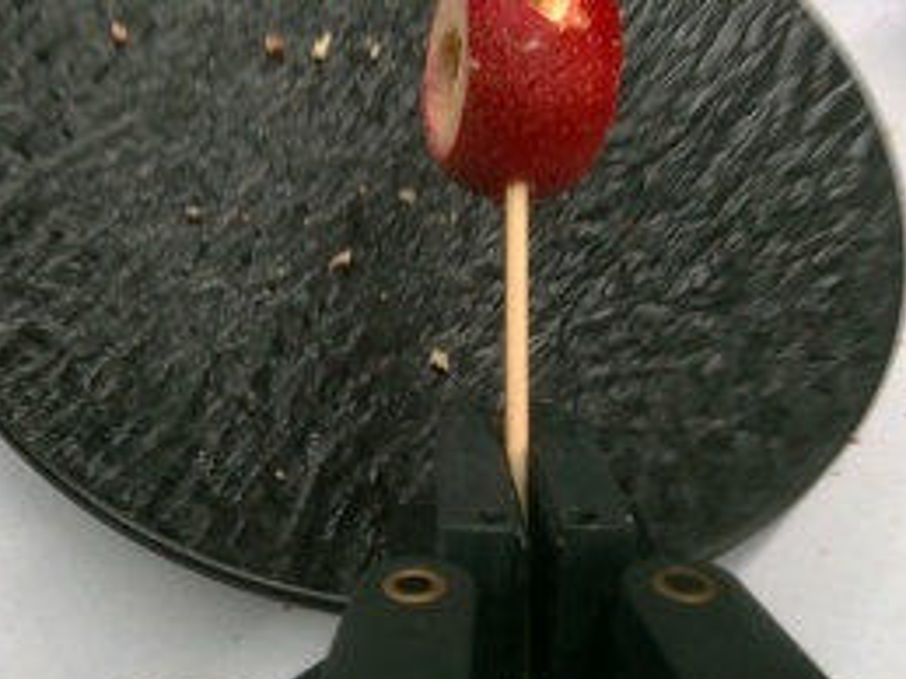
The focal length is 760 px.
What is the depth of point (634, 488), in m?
0.138
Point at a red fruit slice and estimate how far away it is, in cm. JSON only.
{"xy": [522, 78], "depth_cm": 9.1}
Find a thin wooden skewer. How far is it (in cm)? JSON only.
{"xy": [515, 197], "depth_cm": 9.8}
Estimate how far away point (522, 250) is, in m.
0.097
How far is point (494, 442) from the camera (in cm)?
9.6
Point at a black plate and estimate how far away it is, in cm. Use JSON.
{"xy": [141, 183], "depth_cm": 15.6}
